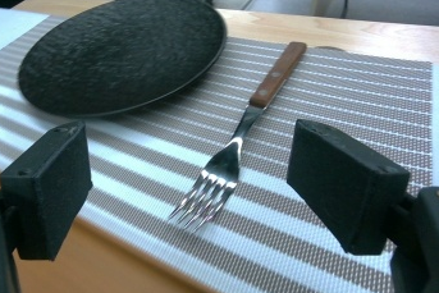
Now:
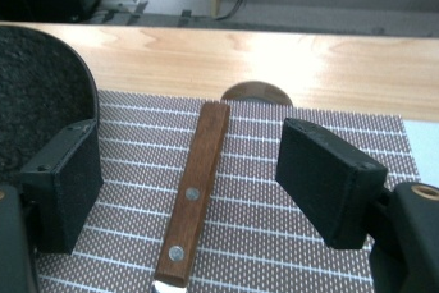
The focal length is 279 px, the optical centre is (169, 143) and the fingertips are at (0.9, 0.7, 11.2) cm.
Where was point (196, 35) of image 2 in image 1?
[290, 18]
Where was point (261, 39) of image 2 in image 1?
[340, 23]
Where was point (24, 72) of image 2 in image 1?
[181, 19]
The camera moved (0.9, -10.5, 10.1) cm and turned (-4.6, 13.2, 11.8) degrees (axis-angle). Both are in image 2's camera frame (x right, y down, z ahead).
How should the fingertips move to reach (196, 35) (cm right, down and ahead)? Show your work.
Same point in image 1: (290, 18)
Lens distortion: small
Corrected for the turn = (290, 18) rotated by (4.6, -13.2, -11.8) degrees = (194, -17)
Disparity in y = -17 - 35 = -52 px
Pixels from centre = -17 - 143 = -160 px
Depth = (focal length * move down - pixels from centre * move ahead) / disparity = (279 * (-10.5) - (-160) * 10.1) / (-52) = (-2929.5 - (-1616)) / (-52) = -1313.5 / (-52) = 25.3 cm
Right of the camera = (x - centre x) * depth / focal length = (196 - 169) * 25.3 / 279 = 2.4 cm
Down from the camera = (y - centre y) * depth / focal length = (35 - 143) * 25.3 / 279 = -9.8 cm
From the fingertips = (right, down, depth) - fingertips = (2.4, -9.8, 25.3) - (0.9, 0.7, 11.2) = (1.5, -10.5, 14.1) cm
Would closing now pinch that exact spot? no
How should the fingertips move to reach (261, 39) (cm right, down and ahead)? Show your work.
Same point in image 1: (340, 23)
Lens distortion: small
Corrected for the turn = (340, 23) rotated by (4.6, -13.2, -11.8) degrees = (239, -16)
Disparity in y = -16 - 39 = -55 px
Pixels from centre = -16 - 143 = -159 px
Depth = (focal length * move down - pixels from centre * move ahead) / disparity = (279 * (-10.5) - (-159) * 10.1) / (-55) = (-2929.5 - (-1605.9)) / (-55) = -1323.6 / (-55) = 24.1 cm
Right of the camera = (x - centre x) * depth / focal length = (261 - 169) * 24.1 / 279 = 7.9 cm
Down from the camera = (y - centre y) * depth / focal length = (39 - 143) * 24.1 / 279 = -9.0 cm
From the fingertips = (right, down, depth) - fingertips = (7.9, -9.0, 24.1) - (0.9, 0.7, 11.2) = (7.0, -9.7, 12.9) cm
Would closing now pinch that exact spot? no
